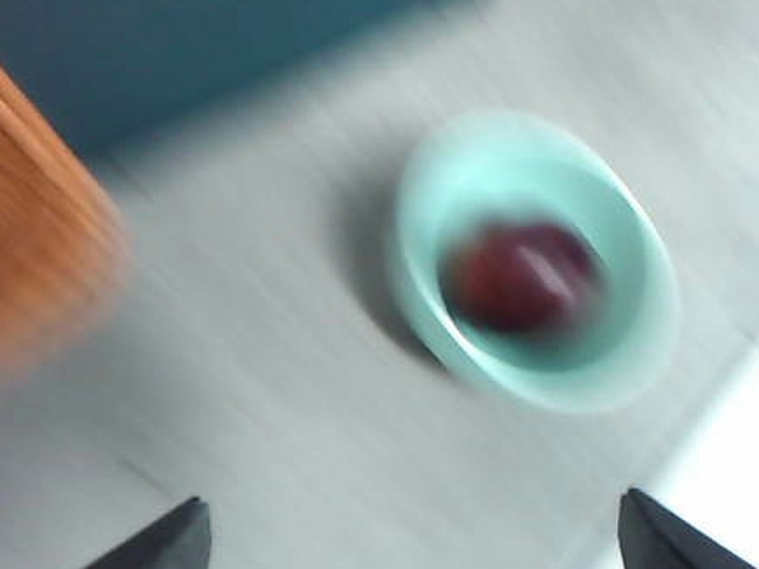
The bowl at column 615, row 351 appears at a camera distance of 34 cm.
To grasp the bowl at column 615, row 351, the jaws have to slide right.
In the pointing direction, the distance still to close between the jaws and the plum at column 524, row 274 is 20 cm.
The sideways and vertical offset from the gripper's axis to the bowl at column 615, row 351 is 8 cm to the right and 6 cm down.
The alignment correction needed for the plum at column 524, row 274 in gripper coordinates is 4 cm to the right and 2 cm down.
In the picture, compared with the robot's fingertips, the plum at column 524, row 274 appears higher.
